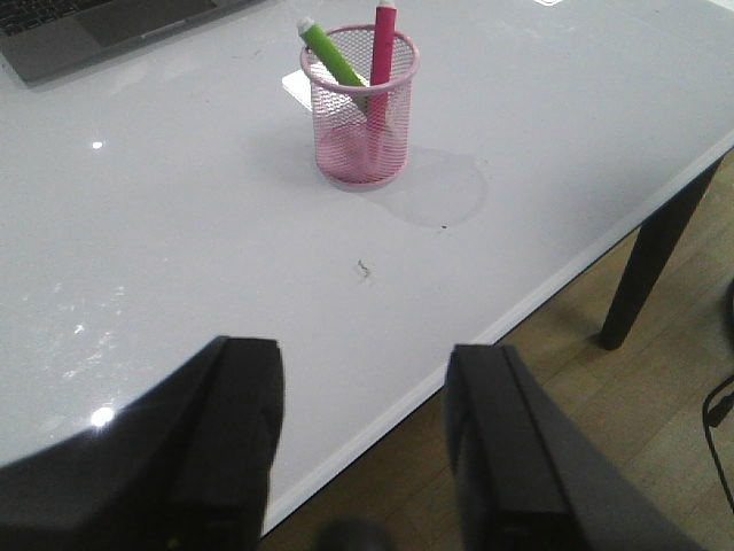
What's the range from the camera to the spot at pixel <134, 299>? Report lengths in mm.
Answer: 403 mm
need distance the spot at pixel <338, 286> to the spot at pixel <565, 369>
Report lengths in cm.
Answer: 93 cm
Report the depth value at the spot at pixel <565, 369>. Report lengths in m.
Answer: 1.20 m
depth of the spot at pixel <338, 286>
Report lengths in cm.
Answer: 41 cm
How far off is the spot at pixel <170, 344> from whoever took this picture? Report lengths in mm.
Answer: 379 mm
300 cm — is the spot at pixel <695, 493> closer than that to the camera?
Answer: yes
